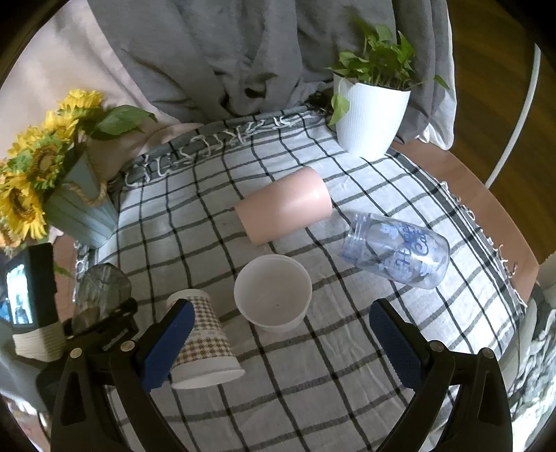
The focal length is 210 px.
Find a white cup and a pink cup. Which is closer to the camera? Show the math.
White cup: at (273, 289), depth ≈ 18.2 cm
Pink cup: at (296, 201), depth ≈ 24.1 cm
Depths: 18.2 < 24.1
Closer to the camera: white cup
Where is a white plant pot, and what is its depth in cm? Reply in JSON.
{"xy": [365, 132], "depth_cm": 32.0}
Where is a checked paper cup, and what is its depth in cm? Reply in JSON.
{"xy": [205, 361], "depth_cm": 14.7}
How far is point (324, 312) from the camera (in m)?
0.226
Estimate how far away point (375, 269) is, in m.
0.217
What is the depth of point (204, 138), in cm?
38.1
